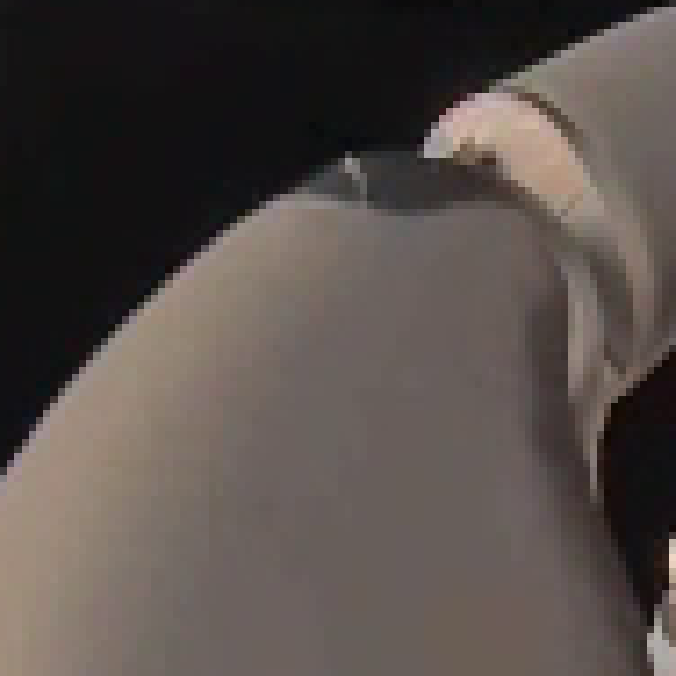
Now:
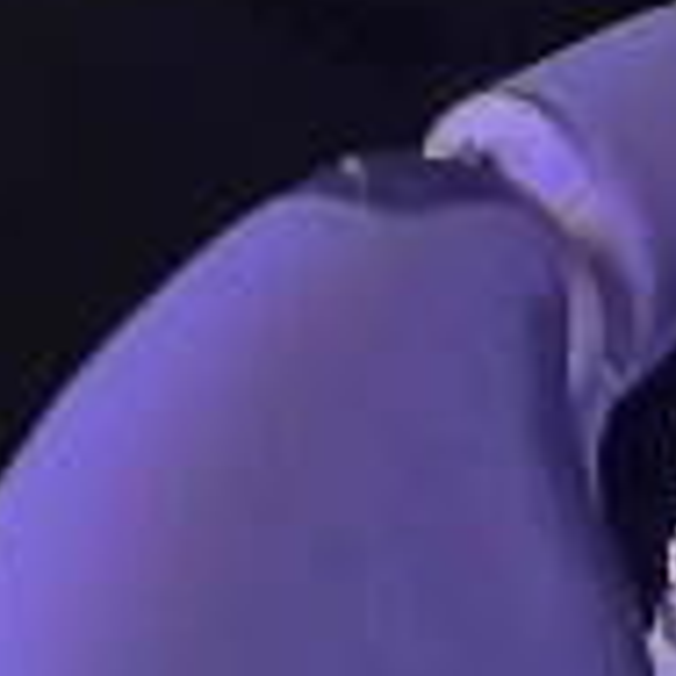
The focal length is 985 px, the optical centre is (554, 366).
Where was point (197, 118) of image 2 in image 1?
[197, 67]
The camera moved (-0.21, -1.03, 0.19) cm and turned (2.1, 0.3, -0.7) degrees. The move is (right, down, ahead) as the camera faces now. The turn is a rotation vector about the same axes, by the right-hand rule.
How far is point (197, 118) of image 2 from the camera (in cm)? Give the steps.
In image 1: (197, 67)
Lens distortion: too large to triangulate
Estimated depth ≈ 80.2 cm
